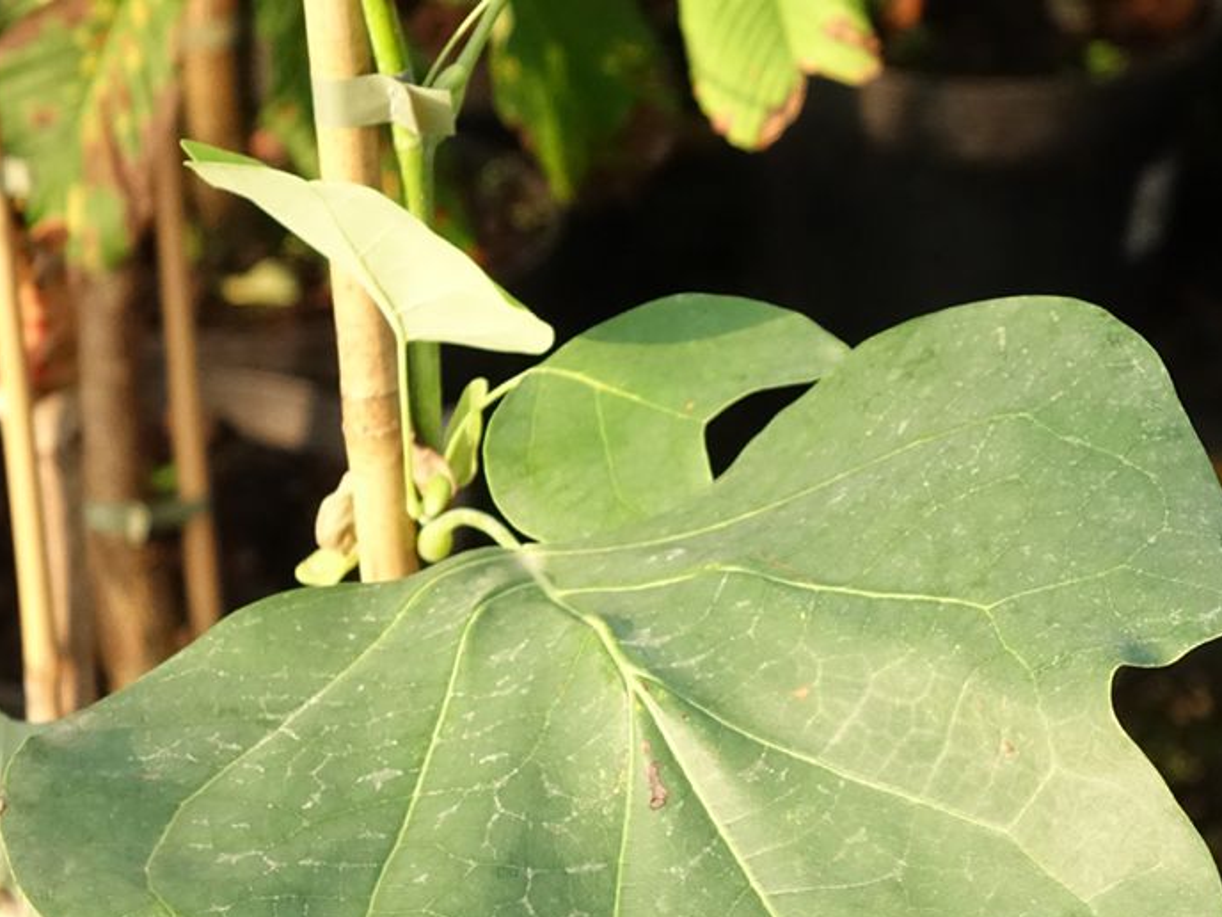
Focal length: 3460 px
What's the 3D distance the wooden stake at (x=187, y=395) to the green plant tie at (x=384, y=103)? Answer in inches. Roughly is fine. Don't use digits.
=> seventeen inches
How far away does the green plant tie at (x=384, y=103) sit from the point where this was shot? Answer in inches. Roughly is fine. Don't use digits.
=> twenty-one inches
